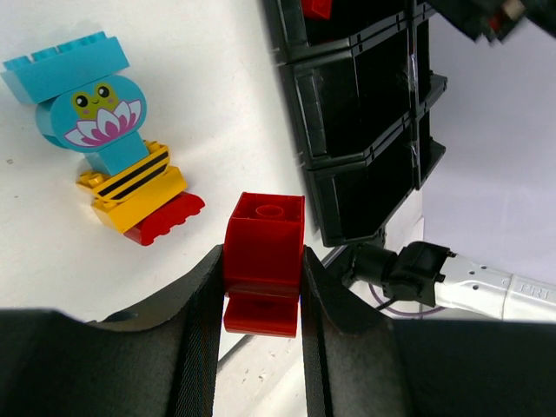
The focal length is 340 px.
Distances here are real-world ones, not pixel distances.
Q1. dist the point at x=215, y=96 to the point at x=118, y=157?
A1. roughly 0.121 meters

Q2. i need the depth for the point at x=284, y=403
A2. Close to 0.525 meters.

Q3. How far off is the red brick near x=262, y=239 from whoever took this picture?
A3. The camera is 0.136 meters from the red brick near x=262, y=239.

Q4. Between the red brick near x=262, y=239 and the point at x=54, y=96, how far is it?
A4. Best guess: 0.154 meters.

